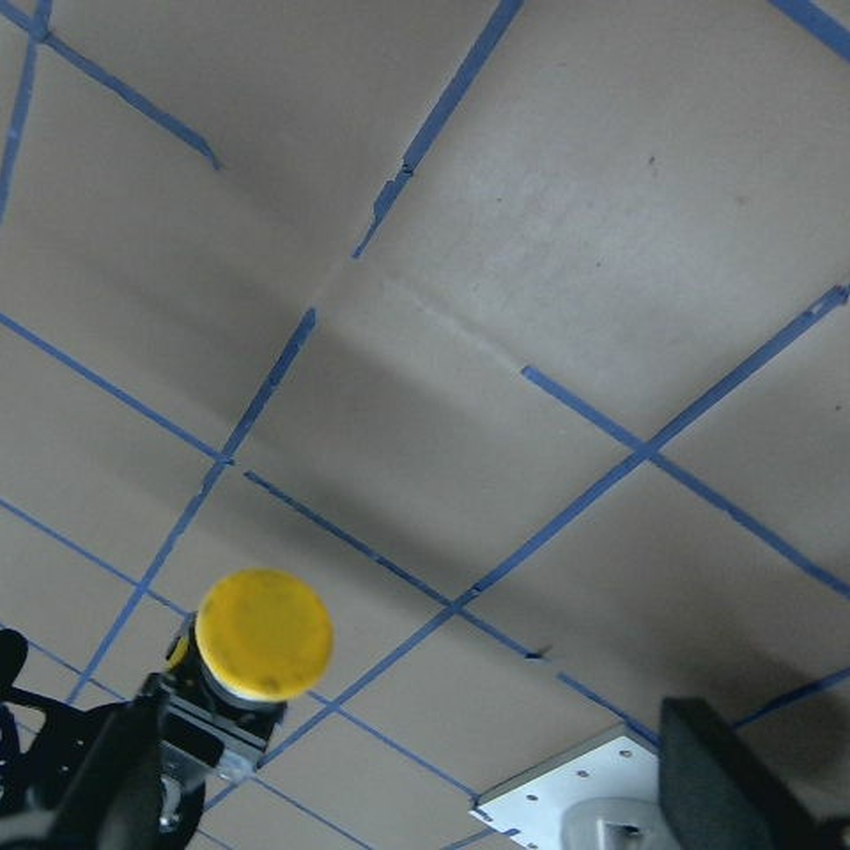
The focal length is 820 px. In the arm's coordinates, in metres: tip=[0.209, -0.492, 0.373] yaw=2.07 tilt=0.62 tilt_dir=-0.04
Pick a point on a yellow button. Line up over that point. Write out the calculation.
Yellow button: at (278, 659)
Where the gripper would land: (602, 136)
Gap right in the image ≈ -0.107 m
Gap up in the image ≈ -0.209 m
Image right, in the arm's axes = (cos(yaw), sin(yaw)) = (cos(2.07), sin(2.07)) = (-0.479, 0.878)
Image up, in the arm's axes = (-sin(yaw), cos(yaw)) = (-0.878, -0.479)
Move = gap right · image right + gap up · image up = -0.107 · (-0.479, 0.878) + (-0.209) · (-0.878, -0.479) = (0.235, 0.006) m
New position = tip + move = (0.209, -0.492) + (0.235, 0.006) = (0.444, -0.486) m
Length of the move = √(0.235² + 0.006²) = 0.235 m
Lined up before the move (within 0.02 m)? 0.235 ≥ 0.02, so no
